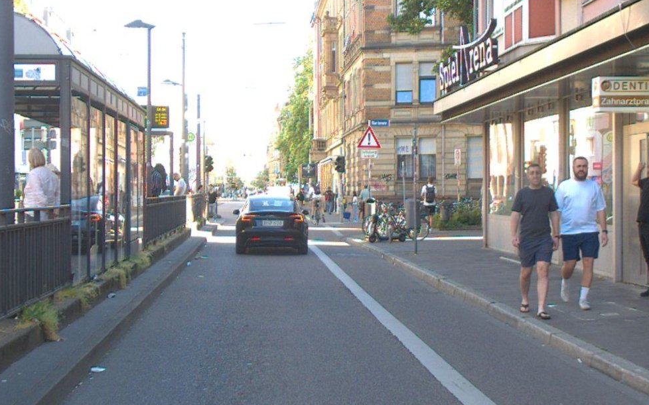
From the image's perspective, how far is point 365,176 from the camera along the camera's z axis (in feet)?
182

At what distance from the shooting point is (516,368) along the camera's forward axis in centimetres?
983

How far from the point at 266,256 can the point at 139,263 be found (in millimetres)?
9525

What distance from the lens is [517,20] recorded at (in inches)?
844

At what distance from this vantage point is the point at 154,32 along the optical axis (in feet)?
75.0

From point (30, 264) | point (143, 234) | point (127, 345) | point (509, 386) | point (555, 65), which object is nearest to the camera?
point (509, 386)

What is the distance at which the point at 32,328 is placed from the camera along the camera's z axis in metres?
9.10

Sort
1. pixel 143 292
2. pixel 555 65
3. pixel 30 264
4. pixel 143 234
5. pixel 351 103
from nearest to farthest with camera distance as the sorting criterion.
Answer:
pixel 30 264, pixel 143 292, pixel 555 65, pixel 143 234, pixel 351 103

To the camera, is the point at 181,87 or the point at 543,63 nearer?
the point at 543,63

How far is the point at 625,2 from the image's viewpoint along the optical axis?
48.1 ft

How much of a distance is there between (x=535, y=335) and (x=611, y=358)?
2.53 m

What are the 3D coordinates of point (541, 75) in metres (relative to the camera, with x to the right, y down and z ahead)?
(3.56, -1.98, 17.73)

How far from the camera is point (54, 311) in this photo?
10.1 meters

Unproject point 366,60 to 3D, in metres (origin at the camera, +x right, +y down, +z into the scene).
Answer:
(2.16, -7.00, 55.48)

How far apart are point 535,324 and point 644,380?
3.44m

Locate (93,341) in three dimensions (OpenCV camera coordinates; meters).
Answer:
(-2.17, 1.24, 10.01)

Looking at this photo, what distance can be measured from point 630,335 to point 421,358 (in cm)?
248

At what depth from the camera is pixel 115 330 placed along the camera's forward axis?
10859 mm

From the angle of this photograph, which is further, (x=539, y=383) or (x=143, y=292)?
(x=143, y=292)

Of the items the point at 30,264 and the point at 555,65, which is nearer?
the point at 30,264

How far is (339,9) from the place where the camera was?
70.7 meters

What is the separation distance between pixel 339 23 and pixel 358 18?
33.9 feet

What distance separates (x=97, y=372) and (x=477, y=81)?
16379mm
